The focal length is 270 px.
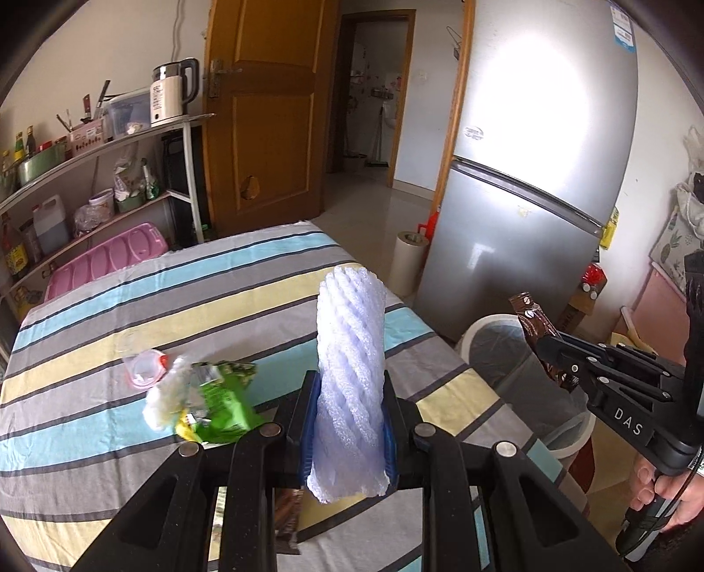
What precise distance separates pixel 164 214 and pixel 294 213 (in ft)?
2.486

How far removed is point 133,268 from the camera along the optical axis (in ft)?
1.040

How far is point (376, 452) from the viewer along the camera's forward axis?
0.083 meters

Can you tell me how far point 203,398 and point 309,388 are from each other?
3.98 inches

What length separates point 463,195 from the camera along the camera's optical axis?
2.160ft

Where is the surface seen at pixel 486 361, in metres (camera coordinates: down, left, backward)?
(0.093, -0.239, -0.422)

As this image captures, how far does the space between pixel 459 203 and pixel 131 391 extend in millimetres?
809

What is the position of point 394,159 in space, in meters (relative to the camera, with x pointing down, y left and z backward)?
(-1.446, -0.439, -2.337)

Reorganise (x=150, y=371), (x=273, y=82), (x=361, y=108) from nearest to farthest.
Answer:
1. (x=150, y=371)
2. (x=273, y=82)
3. (x=361, y=108)

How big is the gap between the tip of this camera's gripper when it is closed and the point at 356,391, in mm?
34

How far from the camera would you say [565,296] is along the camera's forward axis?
0.604m

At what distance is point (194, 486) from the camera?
0.048 meters

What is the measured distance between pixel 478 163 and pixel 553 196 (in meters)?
0.224

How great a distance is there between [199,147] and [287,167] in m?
0.523

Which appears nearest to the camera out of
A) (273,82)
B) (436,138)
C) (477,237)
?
(477,237)

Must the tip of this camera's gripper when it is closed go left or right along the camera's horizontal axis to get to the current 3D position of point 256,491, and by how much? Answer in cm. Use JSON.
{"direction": "left", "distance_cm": 2.1}

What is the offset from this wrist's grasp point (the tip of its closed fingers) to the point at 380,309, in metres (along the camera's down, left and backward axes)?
(-0.034, -0.016, -0.001)

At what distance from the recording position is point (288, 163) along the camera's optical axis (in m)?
1.290

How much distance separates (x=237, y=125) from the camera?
0.920 meters

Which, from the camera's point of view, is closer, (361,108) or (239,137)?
(239,137)

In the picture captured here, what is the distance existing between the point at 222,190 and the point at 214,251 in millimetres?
899

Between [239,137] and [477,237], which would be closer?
[477,237]

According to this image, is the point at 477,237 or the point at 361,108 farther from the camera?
the point at 361,108

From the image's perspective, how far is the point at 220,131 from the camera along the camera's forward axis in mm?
874

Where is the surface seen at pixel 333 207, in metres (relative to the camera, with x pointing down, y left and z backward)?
(-0.736, 0.113, -1.895)

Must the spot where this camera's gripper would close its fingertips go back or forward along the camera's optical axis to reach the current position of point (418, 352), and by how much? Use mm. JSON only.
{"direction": "forward", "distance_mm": 127}

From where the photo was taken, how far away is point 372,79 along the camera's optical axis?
2.594 m
